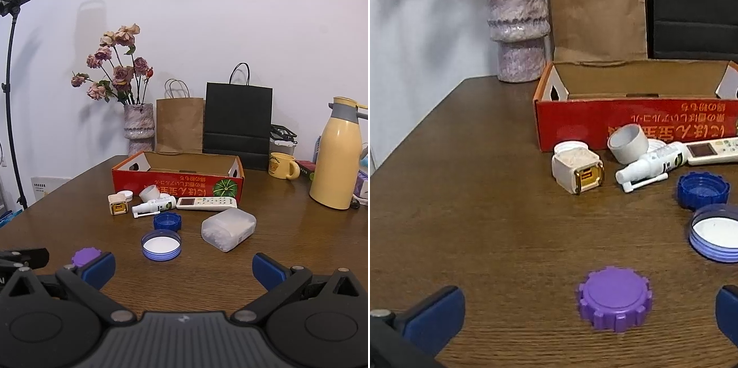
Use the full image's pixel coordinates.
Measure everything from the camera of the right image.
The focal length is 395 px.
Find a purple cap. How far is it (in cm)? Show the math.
Location: (614, 306)
Edges: (578, 296), (652, 303)
Apparent span = √((652 − 578)² + (303 − 296)²) = 74 px
True span ≈ 5.2 cm
Distance from the camera = focal length × true span / apparent span = 395 × 5.2 / 74 = 27.8 cm
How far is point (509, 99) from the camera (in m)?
0.70
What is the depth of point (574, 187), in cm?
40.6
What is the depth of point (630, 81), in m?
0.68
